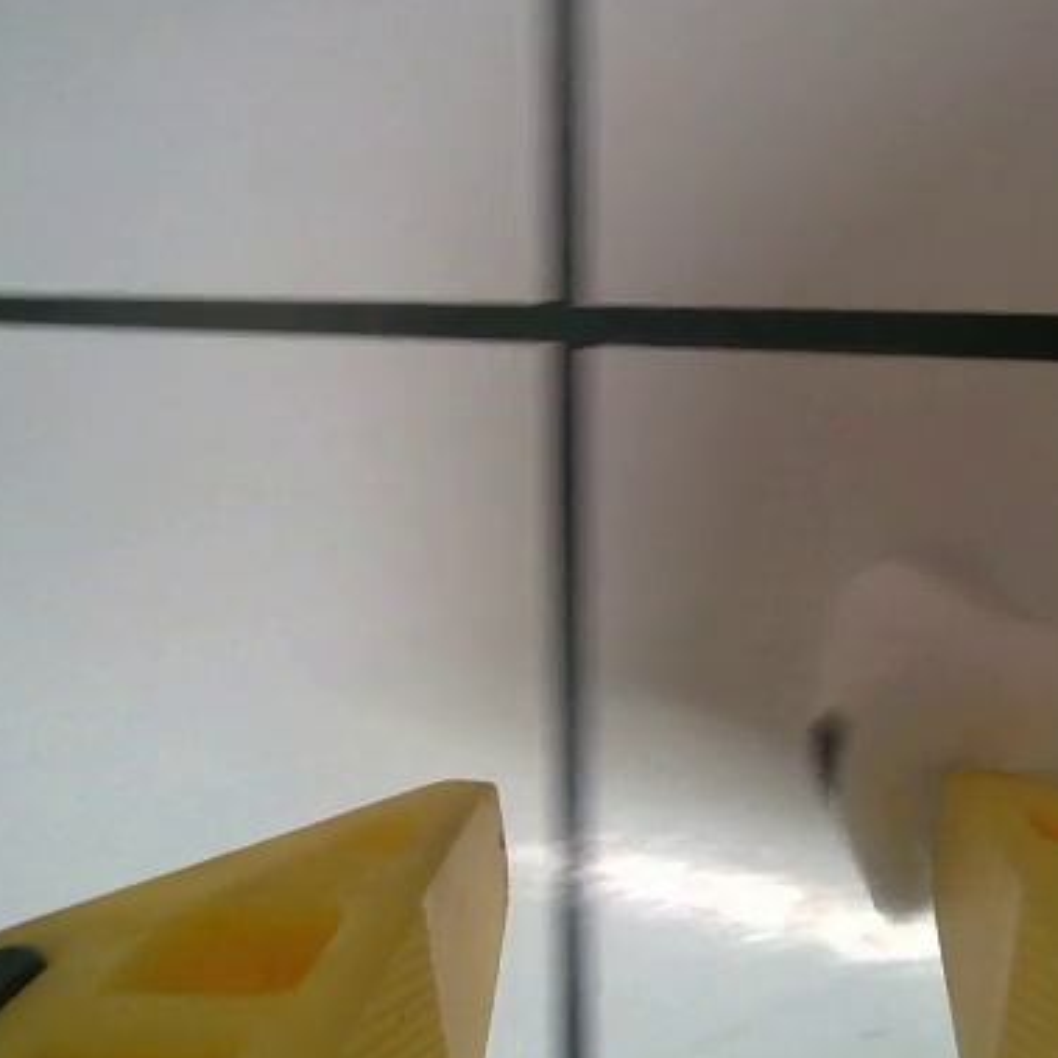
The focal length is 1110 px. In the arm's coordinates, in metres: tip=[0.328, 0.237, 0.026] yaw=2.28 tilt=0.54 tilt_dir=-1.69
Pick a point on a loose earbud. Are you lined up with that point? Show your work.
Loose earbud: pixel (953, 702)
Going straight down, the gripper lands at: (772, 774)
Gap right in the picture ~ 0.017 m
Gap up in the picture ~ 0.009 m
Picture right, in the arm's axes = (cos(yaw), sin(yaw)) = (cos(2.28), sin(2.28)) = (-0.651, 0.759)
Picture up, in the arm's axes = (-sin(yaw), cos(yaw)) = (-0.759, -0.651)
Move = gap right * picture right + gap up * picture up = 0.017 * (-0.651, 0.759) + 0.009 * (-0.759, -0.651) = (-0.018, 0.007) m
Target = tip + move = (0.328, 0.237) + (-0.018, 0.007) = (0.310, 0.244) m
Length of the move = sqrt((-0.018)**2 + 0.007**2) = 0.019 m
Lined up (within 0.02 m)? 0.019 < 0.02, so yes
